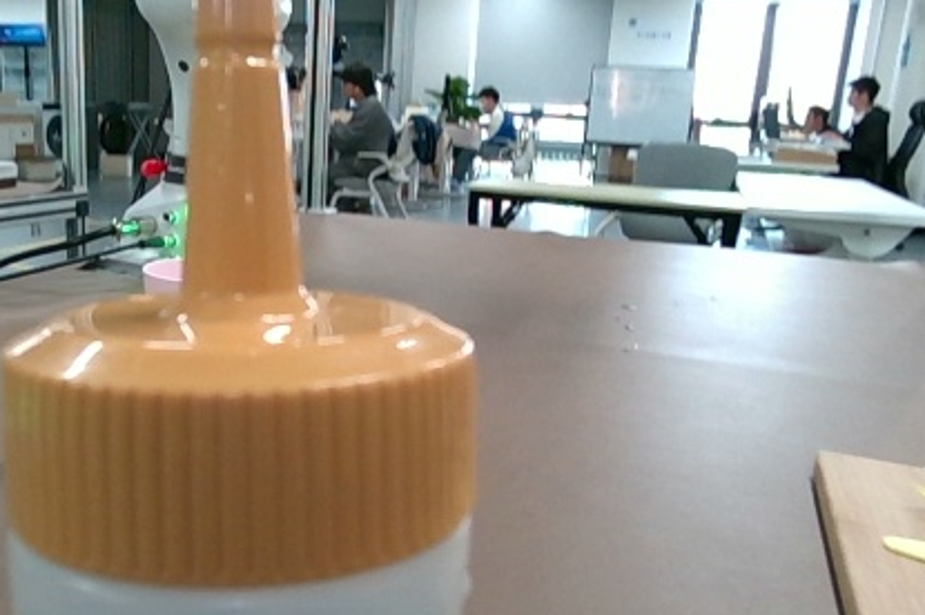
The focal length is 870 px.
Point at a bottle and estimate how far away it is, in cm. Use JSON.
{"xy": [241, 448], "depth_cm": 7.4}
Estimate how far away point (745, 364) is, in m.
0.813
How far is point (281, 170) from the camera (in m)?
0.095
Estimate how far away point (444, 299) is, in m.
1.020
